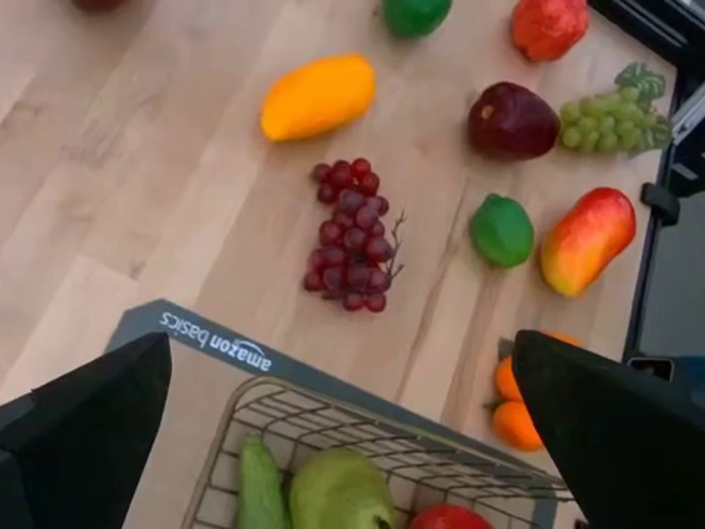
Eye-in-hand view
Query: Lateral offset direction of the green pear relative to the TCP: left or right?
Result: right
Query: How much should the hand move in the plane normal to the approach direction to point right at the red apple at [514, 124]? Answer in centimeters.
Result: right: 18.7, up: 3.2
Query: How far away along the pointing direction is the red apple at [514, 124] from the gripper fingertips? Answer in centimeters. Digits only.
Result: 35.6
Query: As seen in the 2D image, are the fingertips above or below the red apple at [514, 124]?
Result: below
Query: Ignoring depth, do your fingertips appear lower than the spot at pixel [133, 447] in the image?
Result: no
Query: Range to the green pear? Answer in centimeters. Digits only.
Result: 32.1
